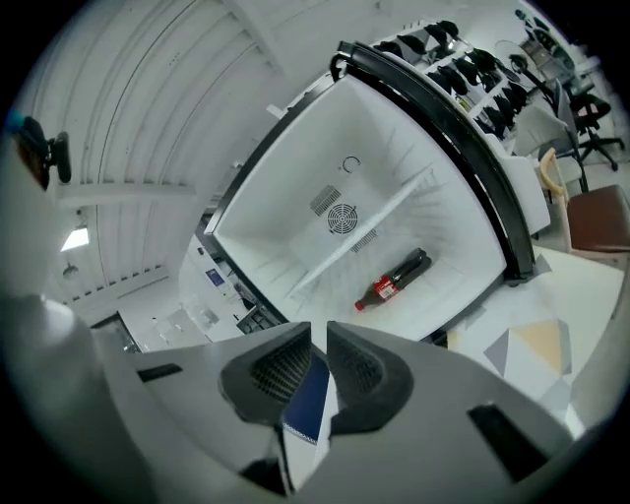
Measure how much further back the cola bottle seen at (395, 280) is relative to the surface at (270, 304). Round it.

3 inches

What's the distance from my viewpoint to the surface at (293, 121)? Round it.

7 inches

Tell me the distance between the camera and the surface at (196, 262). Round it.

106 inches

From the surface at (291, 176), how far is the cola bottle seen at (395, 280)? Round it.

14 inches

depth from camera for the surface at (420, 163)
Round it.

8 inches

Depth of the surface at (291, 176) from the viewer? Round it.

12 inches

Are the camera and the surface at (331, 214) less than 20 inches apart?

yes

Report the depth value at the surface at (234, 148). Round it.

57 inches

